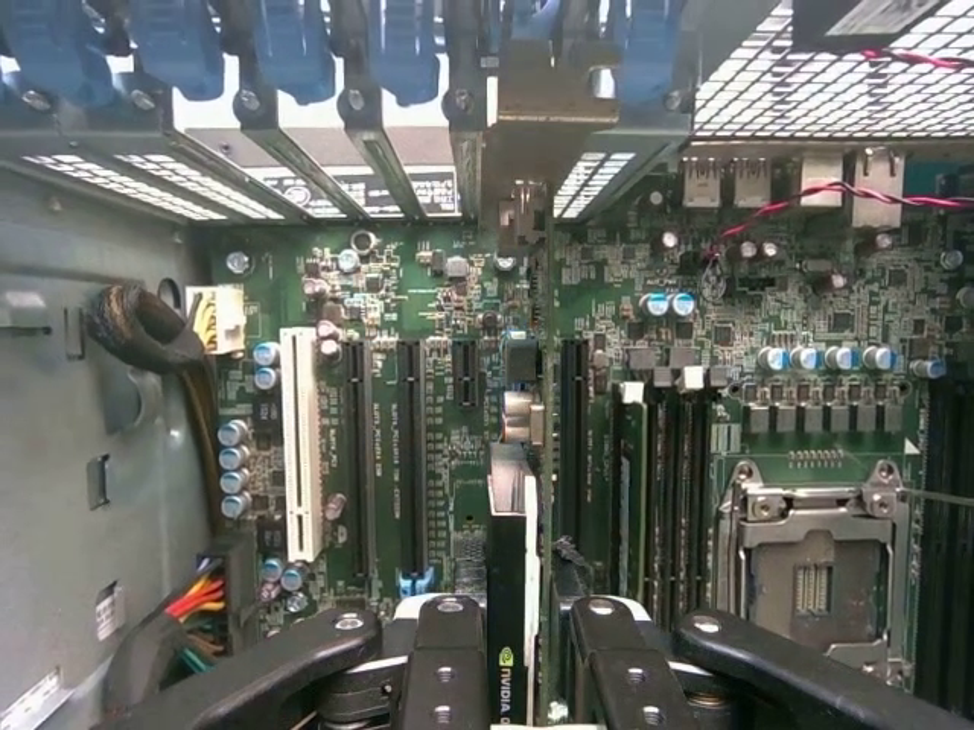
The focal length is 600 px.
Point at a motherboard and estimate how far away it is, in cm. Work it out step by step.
Position in the image: (711, 399)
Edge pixels: (221, 459), (928, 421)
Span in the image = sqrt((928 - 221)**2 + (459 - 421)**2) = 708 px
Physical span ~ 27.1 cm
Depth = focal length * physical span / span in the image = 600 * 27.1 / 708 = 23.0 cm
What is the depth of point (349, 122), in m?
0.116
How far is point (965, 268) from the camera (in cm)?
22.7
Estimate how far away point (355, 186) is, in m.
0.169
